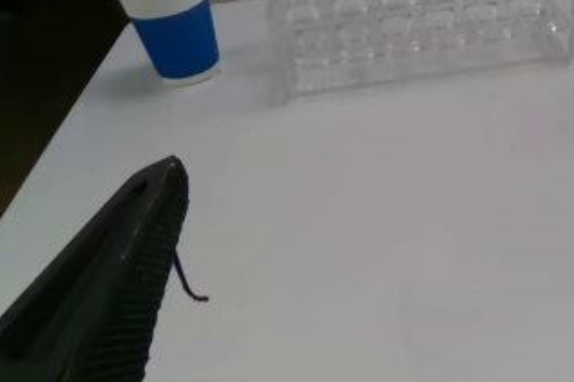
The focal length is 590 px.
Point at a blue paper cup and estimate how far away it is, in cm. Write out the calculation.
Pixel: (171, 13)
Edge pixels: (138, 33), (210, 15)
Size in the image = √((210 − 138)² + (33 − 15)²) = 74 px
Physical size ≈ 6.2 cm
Depth = focal length × physical size / size in the image = 590 × 6.2 / 74 = 49.4 cm
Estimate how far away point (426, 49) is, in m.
0.469
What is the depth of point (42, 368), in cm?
7.2
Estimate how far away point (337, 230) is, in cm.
35.9
